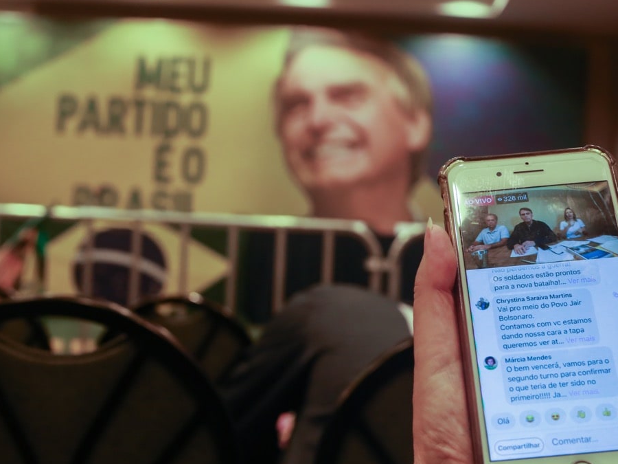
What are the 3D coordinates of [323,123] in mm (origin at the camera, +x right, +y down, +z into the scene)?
(107, -765, 4538)

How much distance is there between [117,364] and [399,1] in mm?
4097

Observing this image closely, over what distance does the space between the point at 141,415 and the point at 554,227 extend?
55cm

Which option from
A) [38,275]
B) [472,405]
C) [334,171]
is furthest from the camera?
[334,171]

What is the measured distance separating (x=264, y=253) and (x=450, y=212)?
2789 millimetres

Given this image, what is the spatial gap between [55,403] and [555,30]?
4.70 m

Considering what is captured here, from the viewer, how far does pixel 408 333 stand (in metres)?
1.14

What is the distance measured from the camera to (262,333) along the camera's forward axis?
1441 mm

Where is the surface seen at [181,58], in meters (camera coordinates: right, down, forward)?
(-0.92, -1.26, 4.77)

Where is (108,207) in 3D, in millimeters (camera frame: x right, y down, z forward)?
(-1438, -177, 4746)

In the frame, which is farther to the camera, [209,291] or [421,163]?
[421,163]

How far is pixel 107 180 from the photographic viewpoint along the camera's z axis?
474 cm

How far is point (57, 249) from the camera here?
4.16 m

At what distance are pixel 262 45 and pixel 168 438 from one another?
421cm

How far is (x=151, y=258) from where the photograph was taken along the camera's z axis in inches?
150

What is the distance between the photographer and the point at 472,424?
0.53m

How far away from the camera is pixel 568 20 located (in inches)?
176

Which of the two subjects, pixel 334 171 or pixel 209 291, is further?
pixel 334 171

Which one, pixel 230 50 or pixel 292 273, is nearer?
pixel 292 273

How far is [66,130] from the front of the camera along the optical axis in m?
4.80

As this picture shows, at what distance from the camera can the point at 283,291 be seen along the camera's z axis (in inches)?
134

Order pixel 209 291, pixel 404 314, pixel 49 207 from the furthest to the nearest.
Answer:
pixel 209 291, pixel 49 207, pixel 404 314

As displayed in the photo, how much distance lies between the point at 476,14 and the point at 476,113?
69 cm
